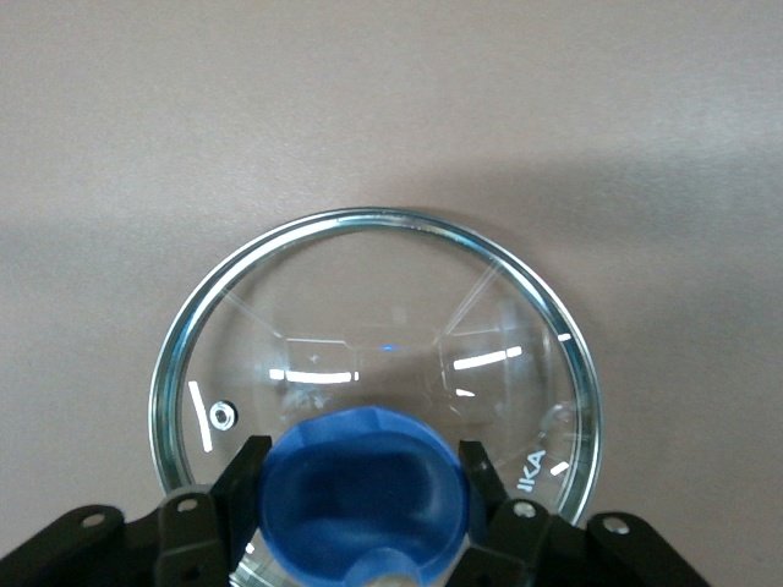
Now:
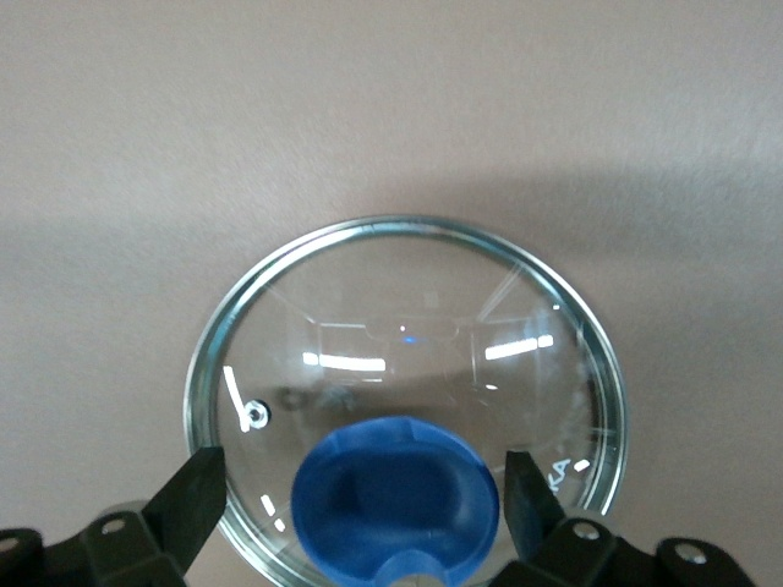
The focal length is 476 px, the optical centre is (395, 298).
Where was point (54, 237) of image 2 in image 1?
[49, 222]
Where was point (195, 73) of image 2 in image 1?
[175, 63]
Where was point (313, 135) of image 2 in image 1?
[288, 119]
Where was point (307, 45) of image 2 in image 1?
[280, 34]
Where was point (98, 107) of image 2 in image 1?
[86, 97]
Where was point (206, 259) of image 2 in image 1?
[191, 240]
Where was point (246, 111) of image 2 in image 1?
[224, 98]
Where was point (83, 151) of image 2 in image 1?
[74, 139]
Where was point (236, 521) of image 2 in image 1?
hidden
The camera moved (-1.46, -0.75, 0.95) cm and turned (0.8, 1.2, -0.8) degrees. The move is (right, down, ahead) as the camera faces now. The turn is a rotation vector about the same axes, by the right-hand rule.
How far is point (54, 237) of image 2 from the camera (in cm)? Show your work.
Match in image 1: (49, 222)
Lens distortion: small
Corrected for the turn = (49, 222) rotated by (-0.8, -1.2, 0.8) degrees = (35, 223)
Shift in x = 35 − 54 = -19 px
Pixels from centre = 35 − 395 = -360 px
Depth = (focal length × move right − pixels from centre × move ahead) ÷ shift = (476 × (-1.46) − (-360) × 0.95) ÷ (-19) = (-694.96 − (-342)) ÷ (-19) = -352.96 ÷ (-19) = 18.6 cm
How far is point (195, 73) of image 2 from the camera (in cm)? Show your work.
Match in image 1: (175, 63)
Lens distortion: small
Corrected for the turn = (175, 63) rotated by (-0.8, -1.2, 0.8) degrees = (168, 66)
Shift in x = 168 − 195 = -27 px
Pixels from centre = 168 − 395 = -227 px
Depth = (focal length × move right − pixels from centre × move ahead) ÷ shift = (476 × (-1.46) − (-227) × 0.95) ÷ (-27) = (-694.96 − (-215.65)) ÷ (-27) = -479.31 ÷ (-27) = 17.8 cm
